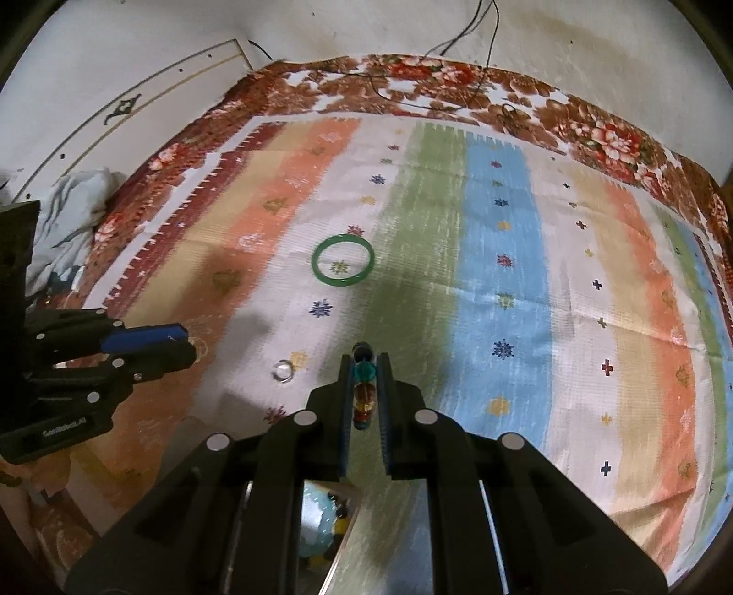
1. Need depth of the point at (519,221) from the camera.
348 mm.
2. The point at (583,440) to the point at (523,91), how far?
880 mm.
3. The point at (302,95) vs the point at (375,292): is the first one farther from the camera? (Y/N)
Y.
